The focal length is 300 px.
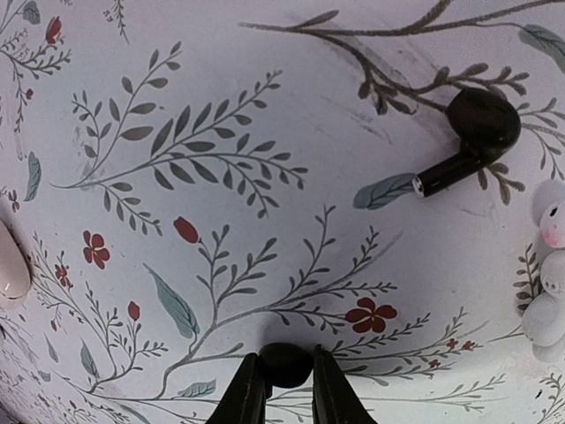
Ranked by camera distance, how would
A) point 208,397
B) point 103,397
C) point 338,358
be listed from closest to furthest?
1. point 338,358
2. point 208,397
3. point 103,397

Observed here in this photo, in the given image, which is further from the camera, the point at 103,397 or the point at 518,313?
the point at 103,397

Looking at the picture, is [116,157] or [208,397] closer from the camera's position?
[116,157]

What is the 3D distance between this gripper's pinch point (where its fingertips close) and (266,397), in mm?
23

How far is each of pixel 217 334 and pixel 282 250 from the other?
43mm

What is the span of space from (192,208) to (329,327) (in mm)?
56

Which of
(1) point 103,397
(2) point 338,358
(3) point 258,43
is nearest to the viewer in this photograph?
(3) point 258,43

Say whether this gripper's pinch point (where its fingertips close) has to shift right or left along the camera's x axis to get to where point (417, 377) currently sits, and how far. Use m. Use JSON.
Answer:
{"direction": "right", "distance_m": 0.046}

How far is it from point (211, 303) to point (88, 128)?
0.076 m

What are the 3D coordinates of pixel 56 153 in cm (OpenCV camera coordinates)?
(-9.1, -2.3, 9.6)

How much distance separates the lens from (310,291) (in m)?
0.087

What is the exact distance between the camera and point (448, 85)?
6.3 cm

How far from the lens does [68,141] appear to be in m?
0.093

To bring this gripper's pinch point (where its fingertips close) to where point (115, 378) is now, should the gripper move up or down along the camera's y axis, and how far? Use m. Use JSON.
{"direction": "down", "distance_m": 0.040}

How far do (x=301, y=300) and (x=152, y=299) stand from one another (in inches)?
2.24

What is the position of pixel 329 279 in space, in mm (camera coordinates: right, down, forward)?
(13, 20, 84)

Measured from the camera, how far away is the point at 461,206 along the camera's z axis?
7.0 centimetres

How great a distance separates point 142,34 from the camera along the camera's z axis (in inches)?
3.00

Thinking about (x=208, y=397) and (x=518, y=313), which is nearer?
(x=518, y=313)

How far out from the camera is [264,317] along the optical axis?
93 mm

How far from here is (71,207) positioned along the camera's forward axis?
3.99 inches

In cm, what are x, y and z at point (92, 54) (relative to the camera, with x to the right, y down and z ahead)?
(-6.8, -5.5, 8.2)

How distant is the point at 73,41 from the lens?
0.268ft

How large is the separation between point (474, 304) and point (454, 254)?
2.0 cm

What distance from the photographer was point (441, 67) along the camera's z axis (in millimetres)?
62

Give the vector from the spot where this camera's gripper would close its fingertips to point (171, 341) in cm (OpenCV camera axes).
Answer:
(-4.6, 0.0, 1.4)

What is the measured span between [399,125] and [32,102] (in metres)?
0.143
